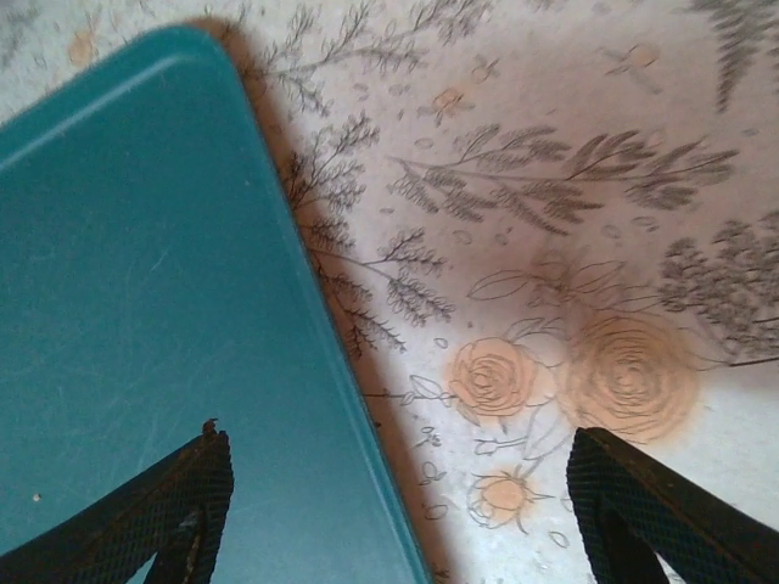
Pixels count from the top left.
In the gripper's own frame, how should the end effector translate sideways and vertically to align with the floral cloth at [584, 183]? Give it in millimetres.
right 60 millimetres, up 36 millimetres
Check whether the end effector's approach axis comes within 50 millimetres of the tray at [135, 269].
no
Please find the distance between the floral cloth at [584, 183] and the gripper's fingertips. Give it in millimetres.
about 108 millimetres
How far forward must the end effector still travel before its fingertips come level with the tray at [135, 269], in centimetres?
about 10.4 centimetres
